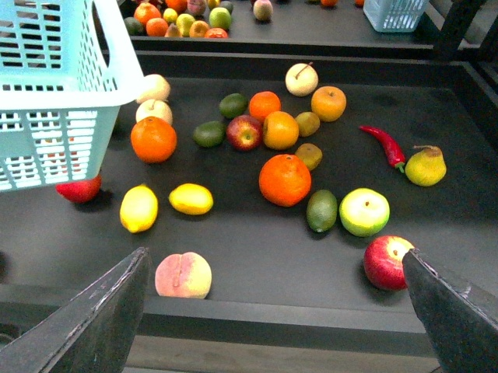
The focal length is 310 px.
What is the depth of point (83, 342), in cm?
6.6
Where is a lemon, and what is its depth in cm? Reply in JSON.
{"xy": [138, 205], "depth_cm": 53.5}
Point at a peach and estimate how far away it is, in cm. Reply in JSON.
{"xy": [184, 276], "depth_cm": 44.4}
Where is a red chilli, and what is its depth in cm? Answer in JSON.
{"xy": [393, 151], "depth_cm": 67.7}
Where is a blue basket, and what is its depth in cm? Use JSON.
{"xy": [68, 136], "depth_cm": 31.8}
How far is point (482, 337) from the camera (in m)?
0.07
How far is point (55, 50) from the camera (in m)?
0.47
